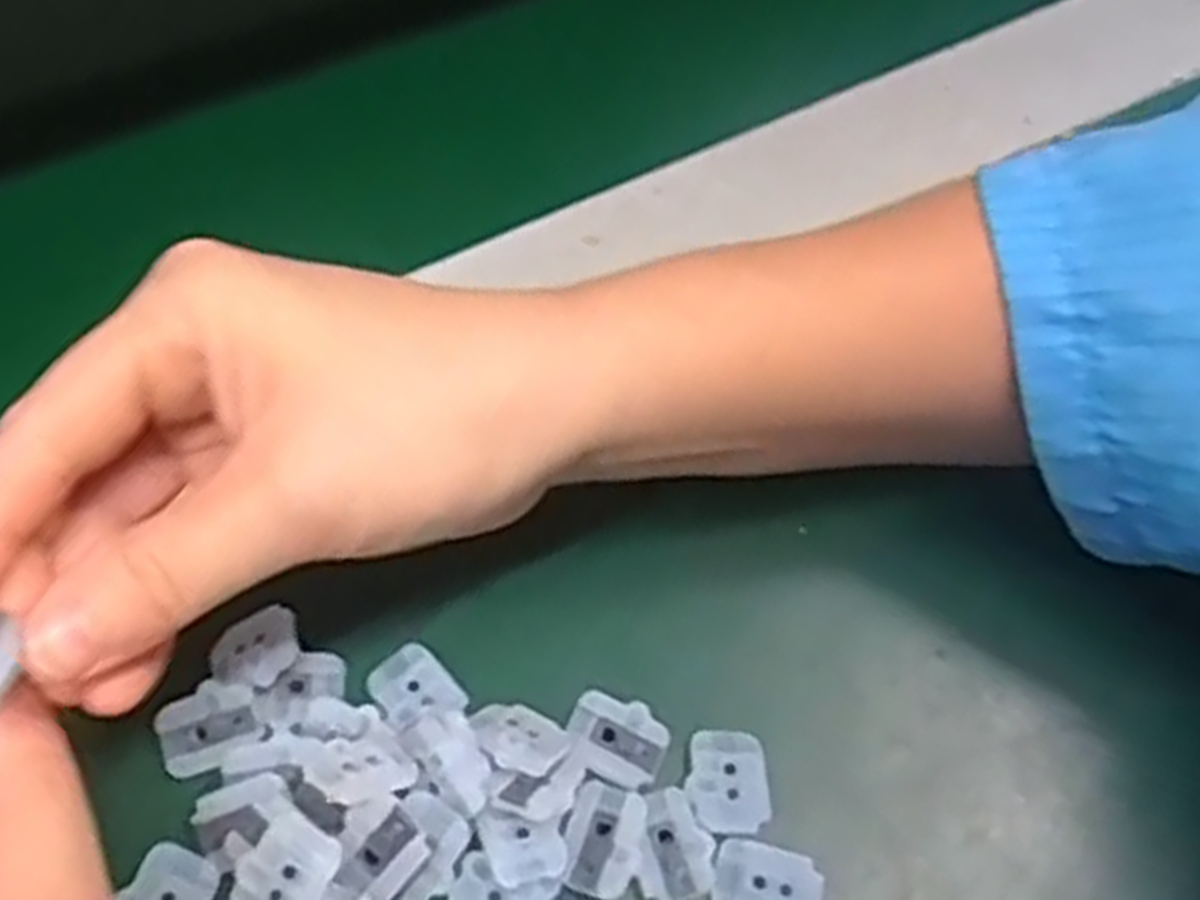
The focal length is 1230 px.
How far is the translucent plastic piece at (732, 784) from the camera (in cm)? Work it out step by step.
Edge pixels: (725, 731), (725, 838)
Real span ≈ 2.3 cm
Apparent span = 838 - 731 = 107 px
Distance from the camera = focal length · real span / apparent span = 1230 · 2.3 / 107 = 26.4 cm
